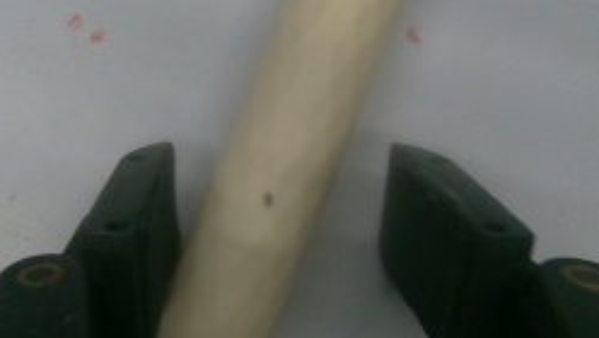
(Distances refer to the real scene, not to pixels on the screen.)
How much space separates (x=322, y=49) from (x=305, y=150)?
0.77 inches

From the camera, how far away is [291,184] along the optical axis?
97mm

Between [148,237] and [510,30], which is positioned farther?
[510,30]

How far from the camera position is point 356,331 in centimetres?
10.9

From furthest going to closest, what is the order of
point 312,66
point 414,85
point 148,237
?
point 414,85 → point 312,66 → point 148,237

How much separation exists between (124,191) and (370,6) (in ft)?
0.195

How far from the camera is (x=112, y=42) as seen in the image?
0.115m

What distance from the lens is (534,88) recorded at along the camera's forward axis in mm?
125

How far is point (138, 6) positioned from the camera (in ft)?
0.384

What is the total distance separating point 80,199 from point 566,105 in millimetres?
109

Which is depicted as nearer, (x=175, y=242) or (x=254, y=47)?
(x=175, y=242)

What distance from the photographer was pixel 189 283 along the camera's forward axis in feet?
0.269

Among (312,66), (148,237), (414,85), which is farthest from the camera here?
(414,85)

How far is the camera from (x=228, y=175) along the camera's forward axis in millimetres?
96

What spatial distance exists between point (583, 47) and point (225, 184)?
0.296 ft

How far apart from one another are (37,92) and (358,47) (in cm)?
7.0

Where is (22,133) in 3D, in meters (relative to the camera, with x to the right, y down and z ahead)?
(-0.060, -0.008, 0.108)

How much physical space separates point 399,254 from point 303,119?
1.16 inches

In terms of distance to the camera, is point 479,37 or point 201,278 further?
point 479,37

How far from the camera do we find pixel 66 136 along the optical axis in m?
0.109

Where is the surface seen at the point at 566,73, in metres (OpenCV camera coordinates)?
(0.060, -0.022, 0.126)

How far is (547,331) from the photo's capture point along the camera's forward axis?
0.211 feet

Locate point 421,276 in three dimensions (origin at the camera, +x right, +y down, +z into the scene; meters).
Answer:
(0.019, 0.017, 0.085)
